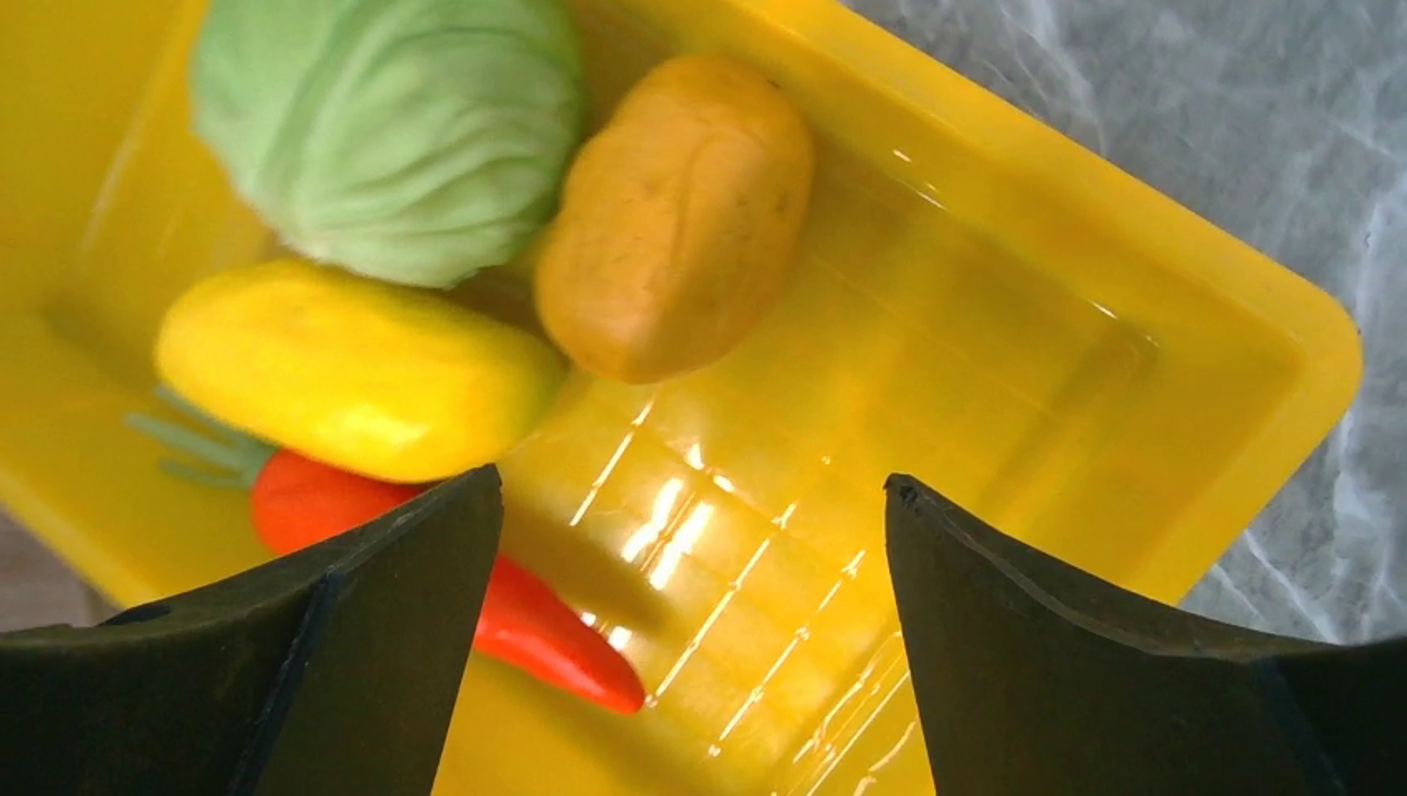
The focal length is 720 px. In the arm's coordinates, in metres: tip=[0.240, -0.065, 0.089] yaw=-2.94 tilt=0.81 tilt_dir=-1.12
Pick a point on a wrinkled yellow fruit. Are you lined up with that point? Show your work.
Wrinkled yellow fruit: pixel (334, 360)
Going straight down, the gripper lands at: (765, 429)
Error right in the image ≈ -0.111 m
Error up in the image ≈ 0.024 m
Image right, in the arm's axes = (cos(yaw), sin(yaw)) = (cos(-2.94), sin(-2.94)) = (-0.980, -0.200)
Image up, in the arm's axes = (-sin(yaw), cos(yaw)) = (0.200, -0.980)
Move = error right × image right + error up × image up = -0.111 × (-0.980, -0.200) + 0.024 × (0.200, -0.980) = (0.114, -0.001) m
Goal = tip + move = (0.240, -0.065) + (0.114, -0.001) = (0.354, -0.066) m
Length of the move = √(0.114² + (-0.001)²) = 0.114 m
Lined up (within 0.02 m)? 0.114 ≥ 0.02, so no
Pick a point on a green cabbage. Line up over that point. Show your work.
Green cabbage: pixel (394, 108)
Going straight down, the gripper lands at: (765, 429)
Error right in the image ≈ -0.069 m
Error up in the image ≈ 0.081 m
Image right, in the arm's axes = (cos(yaw), sin(yaw)) = (cos(-2.94), sin(-2.94)) = (-0.980, -0.200)
Image up, in the arm's axes = (-sin(yaw), cos(yaw)) = (0.200, -0.980)
Move = error right × image right + error up × image up = -0.069 × (-0.980, -0.200) + 0.081 × (0.200, -0.980) = (0.084, -0.066) m
Goal = tip + move = (0.240, -0.065) + (0.084, -0.066) = (0.324, -0.131) m
Length of the move = √(0.084² + (-0.066)²) = 0.107 m
Lined up to begin with (within 0.02 m)? 0.107 ≥ 0.02, so no
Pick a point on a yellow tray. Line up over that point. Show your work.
Yellow tray: pixel (1032, 344)
Going straight down, the gripper lands at: (765, 429)
Error right in the image ≈ 0.079 m
Error up in the image ≈ 0.028 m
Image right, in the arm's axes = (cos(yaw), sin(yaw)) = (cos(-2.94), sin(-2.94)) = (-0.980, -0.200)
Image up, in the arm's axes = (-sin(yaw), cos(yaw)) = (0.200, -0.980)
Move = error right × image right + error up × image up = 0.079 × (-0.980, -0.200) + 0.028 × (0.200, -0.980) = (-0.072, -0.043) m
Goal = tip + move = (0.240, -0.065) + (-0.072, -0.043) = (0.168, -0.108) m
Length of the move = √((-0.072)² + (-0.043)²) = 0.084 m
Lined up to begin with (within 0.02 m)? 0.084 ≥ 0.02, so no
